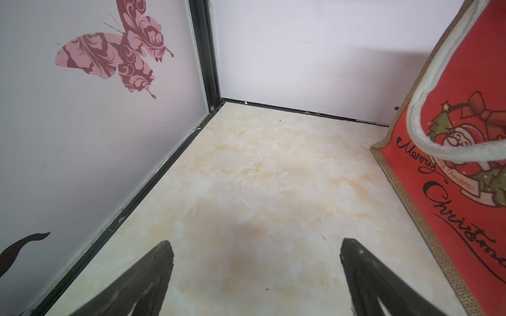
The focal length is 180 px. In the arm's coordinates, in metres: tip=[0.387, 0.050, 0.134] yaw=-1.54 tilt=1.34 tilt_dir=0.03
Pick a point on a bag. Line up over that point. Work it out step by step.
Bag: at (448, 193)
Going straight down, the gripper lands at: (254, 305)
Error right in the image ≈ 0.219 m
Error up in the image ≈ 0.083 m
Image right, in the arm's axes = (cos(yaw), sin(yaw)) = (cos(-1.54), sin(-1.54)) = (0.031, -1.000)
Image up, in the arm's axes = (-sin(yaw), cos(yaw)) = (1.000, 0.031)
Move = error right × image right + error up × image up = 0.219 × (0.031, -1.000) + 0.083 × (1.000, 0.031) = (0.090, -0.216) m
Goal = tip + move = (0.387, 0.050) + (0.090, -0.216) = (0.477, -0.166) m
Length of the move = √(0.090² + (-0.216)²) = 0.234 m
Lined up before moving (within 0.02 m)? 0.234 ≥ 0.02, so no
